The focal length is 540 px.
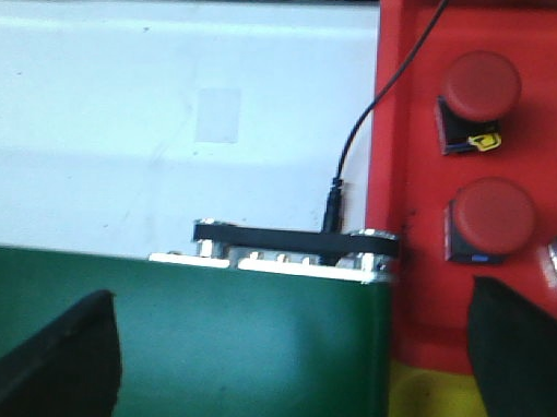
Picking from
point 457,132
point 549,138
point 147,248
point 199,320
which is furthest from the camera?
point 147,248

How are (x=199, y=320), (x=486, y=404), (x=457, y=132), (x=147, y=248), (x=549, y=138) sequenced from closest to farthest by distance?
(x=486, y=404) → (x=199, y=320) → (x=457, y=132) → (x=549, y=138) → (x=147, y=248)

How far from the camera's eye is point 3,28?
410mm

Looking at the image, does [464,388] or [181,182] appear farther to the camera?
[181,182]

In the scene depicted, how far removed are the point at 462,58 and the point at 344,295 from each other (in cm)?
13.3

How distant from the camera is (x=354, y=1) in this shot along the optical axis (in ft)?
1.214

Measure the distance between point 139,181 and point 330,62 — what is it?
15.4cm

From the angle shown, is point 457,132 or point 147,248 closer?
point 457,132

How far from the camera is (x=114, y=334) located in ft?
0.374

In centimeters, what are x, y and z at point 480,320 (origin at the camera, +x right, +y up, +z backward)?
(4.1, -2.3, -11.1)

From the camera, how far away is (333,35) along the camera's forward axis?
0.366 m

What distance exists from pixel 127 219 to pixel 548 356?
31.4 cm

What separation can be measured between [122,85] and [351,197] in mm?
183

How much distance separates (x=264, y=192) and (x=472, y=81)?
0.148 meters

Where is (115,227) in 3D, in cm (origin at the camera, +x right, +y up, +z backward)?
(-10.9, -1.3, -36.5)

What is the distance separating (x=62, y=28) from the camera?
40.2 cm

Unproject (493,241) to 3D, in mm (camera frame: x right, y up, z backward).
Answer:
(100, -15, -251)

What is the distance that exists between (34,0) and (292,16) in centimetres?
20.1

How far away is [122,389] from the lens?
0.901ft

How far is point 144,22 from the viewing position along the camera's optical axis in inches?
15.42

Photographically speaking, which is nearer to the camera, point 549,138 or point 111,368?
point 111,368

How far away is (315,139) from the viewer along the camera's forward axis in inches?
13.97

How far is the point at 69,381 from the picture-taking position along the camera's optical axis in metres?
0.094
